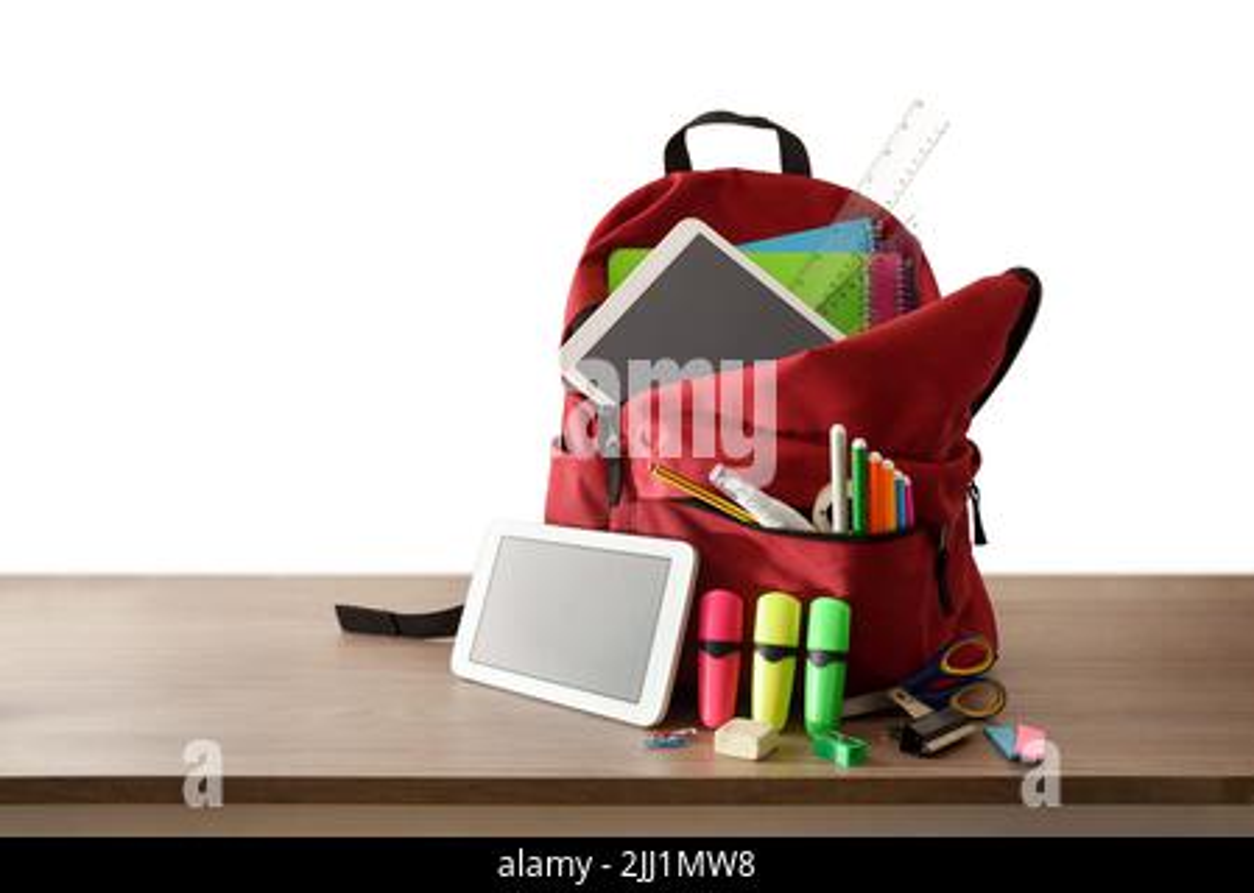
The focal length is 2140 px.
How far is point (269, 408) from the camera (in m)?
2.038
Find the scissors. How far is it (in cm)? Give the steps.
Location: (945, 685)
Edge pixels: (844, 713), (995, 662)
Size in pixels = sqrt((995 - 844)^2 + (713 - 662)^2) = 159 px
True size ≈ 11.4 cm
Depth = focal length * true size / size in pixels = 2140 * 11.4 / 159 = 153.4 cm
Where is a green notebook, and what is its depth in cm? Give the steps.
Location: (797, 274)
Edge pixels: (610, 255), (869, 288)
Size in pixels = sqrt((869 - 610)^2 + (288 - 255)^2) = 261 px
True size ≈ 20.7 cm
Depth = focal length * true size / size in pixels = 2140 * 20.7 / 261 = 169.7 cm
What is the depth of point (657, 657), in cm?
150.9
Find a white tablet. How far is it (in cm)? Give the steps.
Location: (688, 319)
Edge pixels: (562, 353), (788, 291)
Size in pixels = sqrt((788 - 562)^2 + (353 - 291)^2) = 234 px
True size ≈ 17.8 cm
Depth = focal length * true size / size in pixels = 2140 * 17.8 / 234 = 162.8 cm
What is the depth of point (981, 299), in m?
1.504
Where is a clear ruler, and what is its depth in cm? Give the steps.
Location: (886, 179)
Edge pixels: (797, 291), (934, 110)
Size in pixels = sqrt((934 - 797)^2 + (291 - 110)^2) = 227 px
True size ≈ 19.9 cm
Depth = focal length * true size / size in pixels = 2140 * 19.9 / 227 = 187.6 cm
